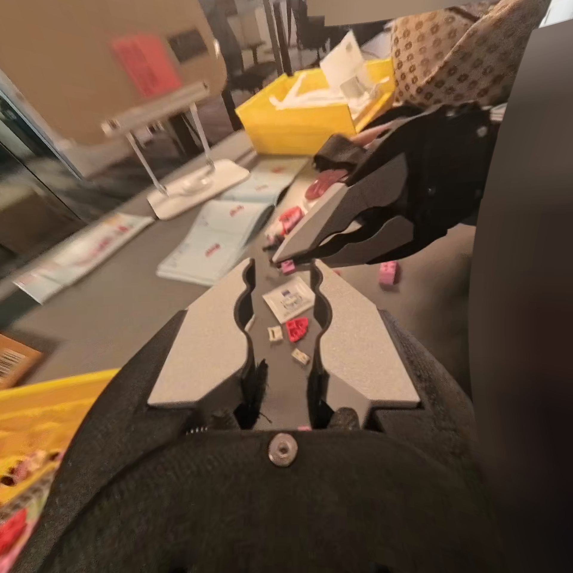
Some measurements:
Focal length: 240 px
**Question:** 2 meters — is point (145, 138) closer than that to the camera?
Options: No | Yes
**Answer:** No

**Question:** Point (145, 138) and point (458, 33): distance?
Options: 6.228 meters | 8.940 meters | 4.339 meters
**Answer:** 4.339 meters

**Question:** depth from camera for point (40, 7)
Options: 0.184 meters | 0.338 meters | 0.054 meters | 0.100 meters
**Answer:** 0.338 meters

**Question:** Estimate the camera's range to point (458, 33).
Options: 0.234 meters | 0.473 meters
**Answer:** 0.473 meters

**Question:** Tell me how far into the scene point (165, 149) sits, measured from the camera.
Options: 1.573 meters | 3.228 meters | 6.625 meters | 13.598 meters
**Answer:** 3.228 meters

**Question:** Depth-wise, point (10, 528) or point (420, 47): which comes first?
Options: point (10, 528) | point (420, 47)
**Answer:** point (10, 528)

